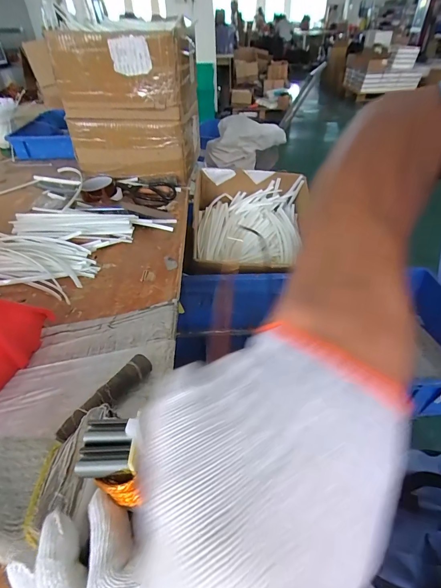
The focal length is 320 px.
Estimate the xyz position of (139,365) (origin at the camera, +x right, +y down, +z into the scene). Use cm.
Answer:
(-10.5, 9.3, 41.4)

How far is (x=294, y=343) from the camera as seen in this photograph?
0.436 feet

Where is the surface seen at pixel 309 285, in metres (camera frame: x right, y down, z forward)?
(0.042, -0.004, 0.152)

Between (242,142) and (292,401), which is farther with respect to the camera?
(242,142)

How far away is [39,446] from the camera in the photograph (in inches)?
9.90

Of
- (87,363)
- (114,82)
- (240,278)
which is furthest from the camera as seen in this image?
(114,82)

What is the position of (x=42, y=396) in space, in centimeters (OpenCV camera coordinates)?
(-22.9, 13.2, 41.1)

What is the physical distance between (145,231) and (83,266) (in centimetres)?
18.8

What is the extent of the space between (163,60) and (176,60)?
0.037 m

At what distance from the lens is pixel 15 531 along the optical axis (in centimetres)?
21.1

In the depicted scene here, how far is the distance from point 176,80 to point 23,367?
31.26 inches

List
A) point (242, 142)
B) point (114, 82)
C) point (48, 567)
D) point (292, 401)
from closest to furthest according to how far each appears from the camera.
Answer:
point (292, 401), point (48, 567), point (114, 82), point (242, 142)

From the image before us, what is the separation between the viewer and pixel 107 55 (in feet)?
2.680

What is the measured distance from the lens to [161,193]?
0.915 meters

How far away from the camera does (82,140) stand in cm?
94.0

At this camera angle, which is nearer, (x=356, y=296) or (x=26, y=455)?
(x=356, y=296)

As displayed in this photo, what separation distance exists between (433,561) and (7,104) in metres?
1.699

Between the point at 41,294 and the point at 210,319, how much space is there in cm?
40.1

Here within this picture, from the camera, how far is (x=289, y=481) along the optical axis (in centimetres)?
10.1

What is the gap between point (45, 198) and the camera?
935mm

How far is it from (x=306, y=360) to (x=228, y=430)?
0.132 feet

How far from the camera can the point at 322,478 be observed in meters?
0.103

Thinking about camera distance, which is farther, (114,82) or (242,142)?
(242,142)
